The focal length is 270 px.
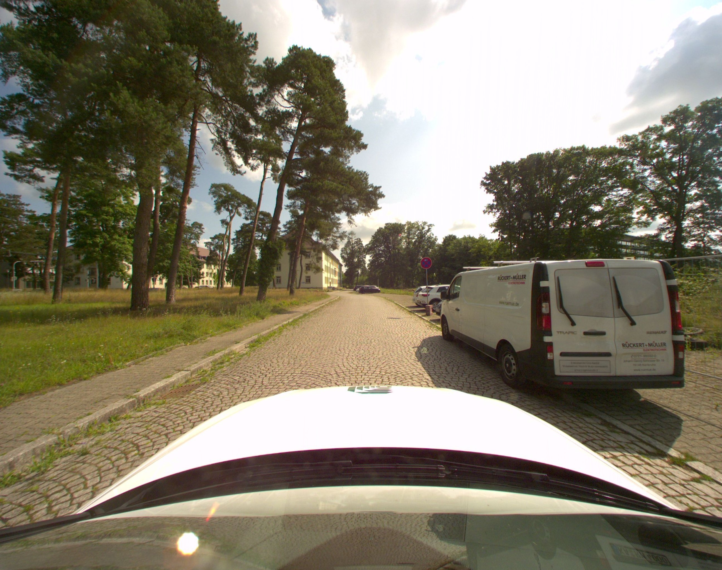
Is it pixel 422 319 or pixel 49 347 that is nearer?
pixel 49 347

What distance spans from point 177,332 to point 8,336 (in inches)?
169

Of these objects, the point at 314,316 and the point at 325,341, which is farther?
the point at 314,316

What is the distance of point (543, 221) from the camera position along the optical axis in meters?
54.9

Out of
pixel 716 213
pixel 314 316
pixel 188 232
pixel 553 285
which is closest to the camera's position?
pixel 553 285

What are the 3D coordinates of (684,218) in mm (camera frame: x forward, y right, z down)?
(40231, 47482, -9473)

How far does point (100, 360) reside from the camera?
517 cm

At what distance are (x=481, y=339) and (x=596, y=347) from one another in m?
1.88

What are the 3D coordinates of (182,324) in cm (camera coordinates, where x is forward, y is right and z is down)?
(777, -526, 117)

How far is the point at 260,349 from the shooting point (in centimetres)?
677

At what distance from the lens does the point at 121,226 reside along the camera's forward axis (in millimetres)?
40024

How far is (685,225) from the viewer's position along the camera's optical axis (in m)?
38.1

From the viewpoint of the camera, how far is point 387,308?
1825cm

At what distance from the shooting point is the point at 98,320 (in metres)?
9.61

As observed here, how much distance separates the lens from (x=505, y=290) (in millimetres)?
4355

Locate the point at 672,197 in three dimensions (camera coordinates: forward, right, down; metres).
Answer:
(40.38, 45.85, -12.67)

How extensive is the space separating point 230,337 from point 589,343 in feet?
27.0

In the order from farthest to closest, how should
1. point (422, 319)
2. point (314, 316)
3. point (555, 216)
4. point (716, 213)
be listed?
point (555, 216) > point (716, 213) > point (314, 316) > point (422, 319)

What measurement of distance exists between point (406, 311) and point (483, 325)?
38.5 feet

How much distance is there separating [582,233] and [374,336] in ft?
185

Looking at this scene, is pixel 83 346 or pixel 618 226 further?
pixel 618 226

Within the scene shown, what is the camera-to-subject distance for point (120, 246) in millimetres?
38701

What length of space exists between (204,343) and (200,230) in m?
77.7
